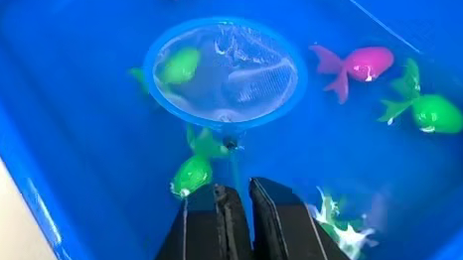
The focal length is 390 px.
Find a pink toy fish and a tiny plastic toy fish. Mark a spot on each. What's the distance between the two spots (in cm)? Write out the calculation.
Pink toy fish: at (366, 63), depth ≈ 19.2 cm
Tiny plastic toy fish: at (434, 112), depth ≈ 18.0 cm
Gap across the image ≈ 3.8 cm
Depth gap = 19.2 − 18.0 = 1.2 cm
Total distance = √(gap across the image² + depth gap²) = √(3.8² + 1.2²) = 4.0 cm
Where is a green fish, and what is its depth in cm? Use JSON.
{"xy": [180, 67], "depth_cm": 17.9}
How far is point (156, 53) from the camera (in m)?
0.181
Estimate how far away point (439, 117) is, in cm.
17.9
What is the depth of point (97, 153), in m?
0.197
